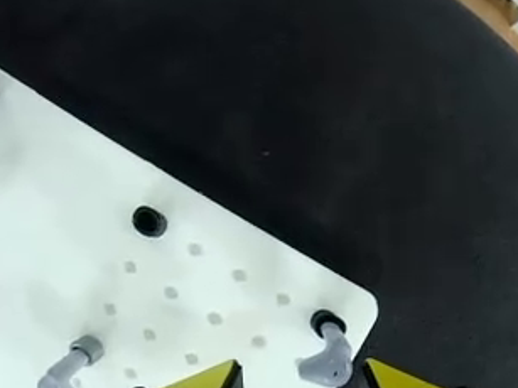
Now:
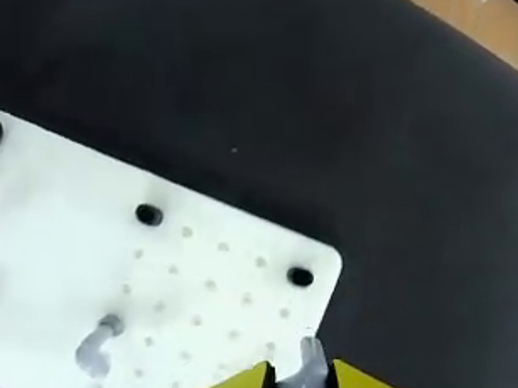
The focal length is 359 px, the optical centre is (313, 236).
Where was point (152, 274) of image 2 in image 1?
[145, 294]
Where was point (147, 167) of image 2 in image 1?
[156, 163]
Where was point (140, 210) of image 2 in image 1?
[140, 213]
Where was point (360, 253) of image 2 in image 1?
[395, 301]
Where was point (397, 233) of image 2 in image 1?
[440, 282]
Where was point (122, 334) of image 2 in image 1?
[99, 362]
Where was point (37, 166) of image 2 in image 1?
[27, 139]
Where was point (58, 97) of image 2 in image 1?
[63, 61]
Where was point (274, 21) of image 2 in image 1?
[331, 11]
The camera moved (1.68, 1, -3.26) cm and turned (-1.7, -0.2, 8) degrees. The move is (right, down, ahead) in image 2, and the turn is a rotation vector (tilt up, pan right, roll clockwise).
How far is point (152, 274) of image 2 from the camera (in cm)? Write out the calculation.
In image 1: (145, 294)
Lens distortion: too large to triangulate
Depth by eye: about 16.4 cm
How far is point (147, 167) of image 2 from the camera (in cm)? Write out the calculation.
In image 1: (156, 163)
Lens distortion: too large to triangulate
Depth by eye: about 16.8 cm
